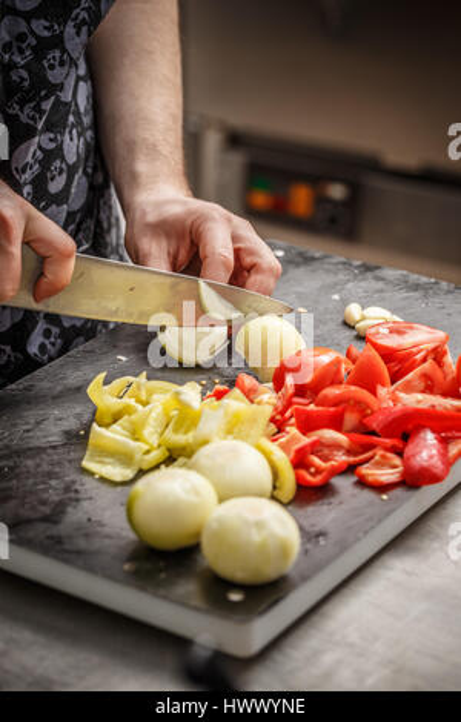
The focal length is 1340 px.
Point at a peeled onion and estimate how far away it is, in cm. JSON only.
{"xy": [251, 541], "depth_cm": 88.6}
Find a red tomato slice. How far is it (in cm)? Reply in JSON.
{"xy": [403, 337], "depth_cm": 115.0}
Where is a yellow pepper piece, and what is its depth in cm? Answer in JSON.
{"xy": [278, 470], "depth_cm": 98.7}
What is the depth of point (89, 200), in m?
1.308
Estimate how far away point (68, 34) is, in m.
1.154
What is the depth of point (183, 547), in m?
0.940
